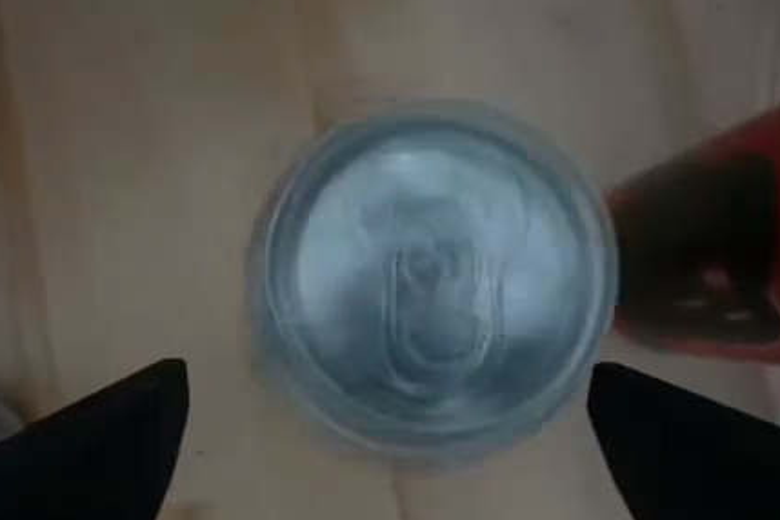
Query: How much more forward travel do the fingers need to be level with the red Coca-Cola can?
Result: 1.4 centimeters more.
Query: What left-right and up-down translation of the end effector aligns it with the red Coca-Cola can, leaving depth alone?
Result: Slide 7.3 centimeters right and 2.8 centimeters up.
